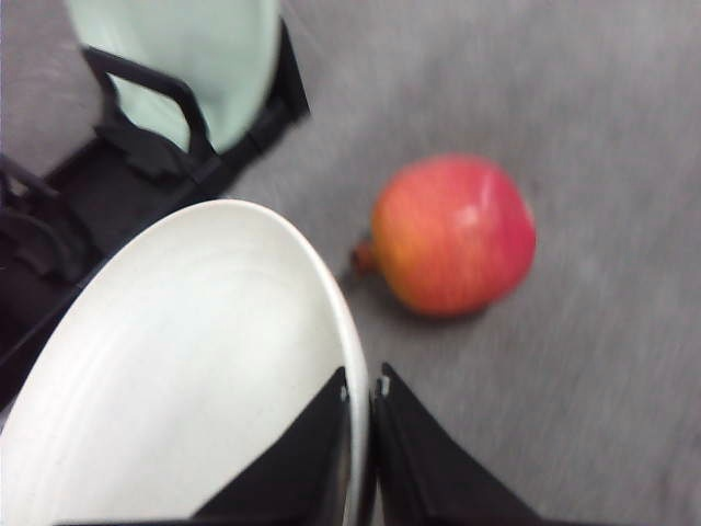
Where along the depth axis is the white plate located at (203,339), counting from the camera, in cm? 20.2 cm from the camera.
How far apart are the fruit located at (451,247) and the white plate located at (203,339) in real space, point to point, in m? My estimate is 0.110 m.
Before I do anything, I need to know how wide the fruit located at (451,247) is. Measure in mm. It's about 76 mm across.
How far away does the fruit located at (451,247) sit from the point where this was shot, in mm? Maybe 215 mm.
